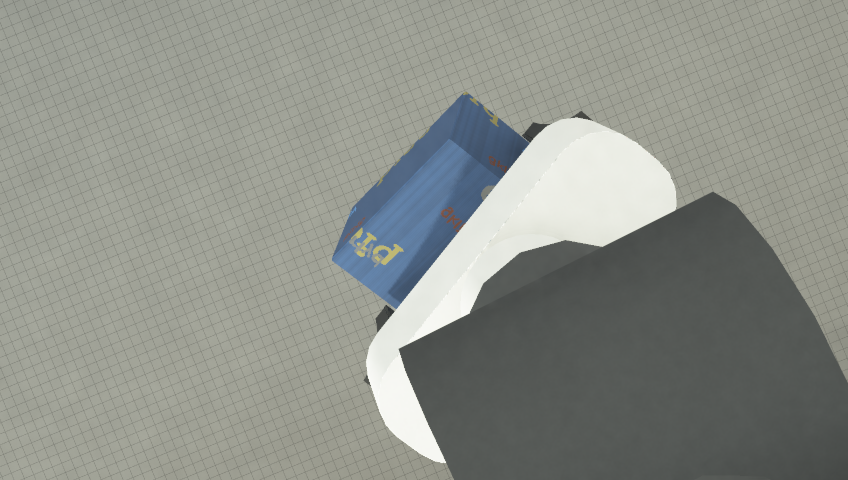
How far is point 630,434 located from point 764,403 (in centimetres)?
3.2

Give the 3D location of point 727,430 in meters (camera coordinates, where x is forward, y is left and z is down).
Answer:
(0.324, -0.070, 0.044)

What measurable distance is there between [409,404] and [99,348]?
1.204m

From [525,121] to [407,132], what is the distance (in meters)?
0.138

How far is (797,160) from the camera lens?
5.351 feet

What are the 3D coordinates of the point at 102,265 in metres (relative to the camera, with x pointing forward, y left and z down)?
(1.631, 0.375, 0.030)

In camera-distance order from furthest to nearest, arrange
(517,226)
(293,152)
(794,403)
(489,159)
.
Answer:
(293,152) → (489,159) → (517,226) → (794,403)

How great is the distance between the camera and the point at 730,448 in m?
0.324

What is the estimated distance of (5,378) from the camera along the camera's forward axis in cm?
163.1

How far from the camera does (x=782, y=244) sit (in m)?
1.631

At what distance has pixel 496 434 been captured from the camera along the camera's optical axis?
327 millimetres

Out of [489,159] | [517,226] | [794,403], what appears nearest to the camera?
[794,403]

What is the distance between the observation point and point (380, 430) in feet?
5.353

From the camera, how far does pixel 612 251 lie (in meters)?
0.357

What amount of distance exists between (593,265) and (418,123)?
128.5 cm

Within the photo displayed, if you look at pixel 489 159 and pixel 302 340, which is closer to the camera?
pixel 489 159

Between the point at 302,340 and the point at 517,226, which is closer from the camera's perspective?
the point at 517,226

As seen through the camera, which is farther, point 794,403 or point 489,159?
point 489,159

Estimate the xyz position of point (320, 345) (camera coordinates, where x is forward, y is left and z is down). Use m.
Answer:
(1.631, 0.121, 0.123)

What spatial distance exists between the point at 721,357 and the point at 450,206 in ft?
0.892

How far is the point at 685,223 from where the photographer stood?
0.351 m

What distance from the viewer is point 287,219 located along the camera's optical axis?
1.631m

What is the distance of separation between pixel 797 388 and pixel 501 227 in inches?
6.78
